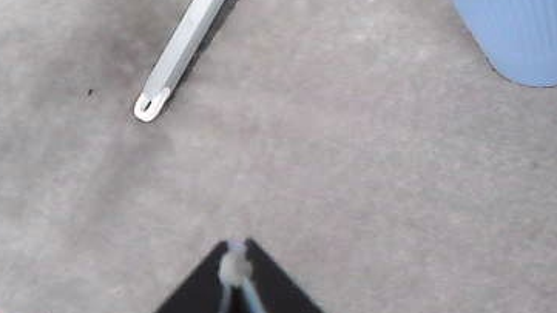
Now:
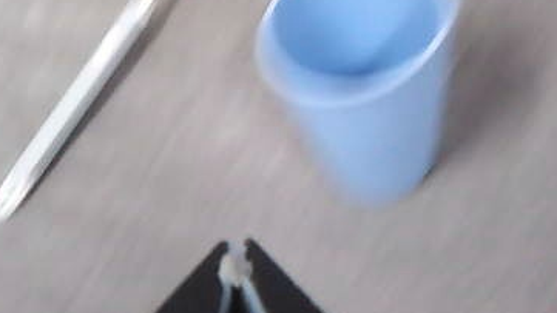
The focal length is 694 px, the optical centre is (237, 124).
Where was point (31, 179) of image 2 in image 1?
[172, 84]
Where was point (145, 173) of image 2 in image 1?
[285, 70]
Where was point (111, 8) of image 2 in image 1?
out of view
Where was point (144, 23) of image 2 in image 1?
out of view
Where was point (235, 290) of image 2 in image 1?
on the gripper
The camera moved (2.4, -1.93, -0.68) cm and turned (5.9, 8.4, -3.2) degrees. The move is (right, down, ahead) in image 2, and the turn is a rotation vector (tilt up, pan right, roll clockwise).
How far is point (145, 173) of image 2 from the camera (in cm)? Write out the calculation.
Match in image 1: (285, 70)
Lens distortion: small
With the camera's turn undone = (285, 70) rotated by (-5.9, -8.4, 3.2) degrees = (184, 142)
Shift in x = 184 - 145 = 39 px
Pixels from centre = 184 - 237 = -53 px
Depth = (focal length * move right - pixels from centre * move ahead) / shift = (694 * 2.4 - (-53) * (-0.68)) / 39 = (1665.6 - 36.04) / 39 = 1629.56 / 39 = 41.8 cm
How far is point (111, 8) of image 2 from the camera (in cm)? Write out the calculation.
Match in image 1: out of view, so can't triangulate
Estimated depth ~ 51.8 cm
